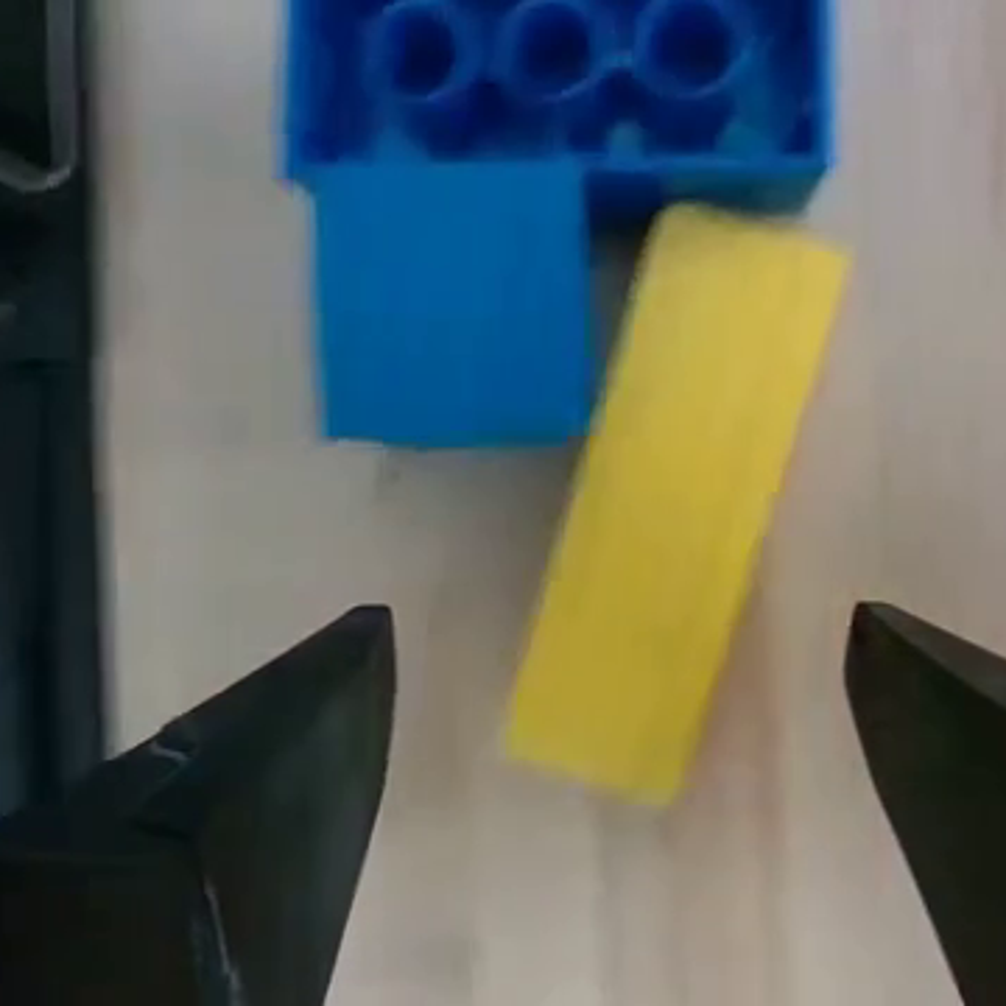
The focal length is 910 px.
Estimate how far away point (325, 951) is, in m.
0.083
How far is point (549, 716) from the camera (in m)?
0.112
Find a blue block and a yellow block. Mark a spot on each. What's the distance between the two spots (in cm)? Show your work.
Blue block: at (454, 311), depth: about 9.8 cm
Yellow block: at (739, 280), depth: about 10.9 cm
Gap in the image plane: about 3.4 cm
Depth gap = 10.9 - 9.8 = 1.1 cm
Straight-line distance = sqrt(gap in the image plane^2 + depth gap^2) = sqrt(3.4^2 + 1.1^2) = 3.6 cm
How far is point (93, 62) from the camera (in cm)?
13.1
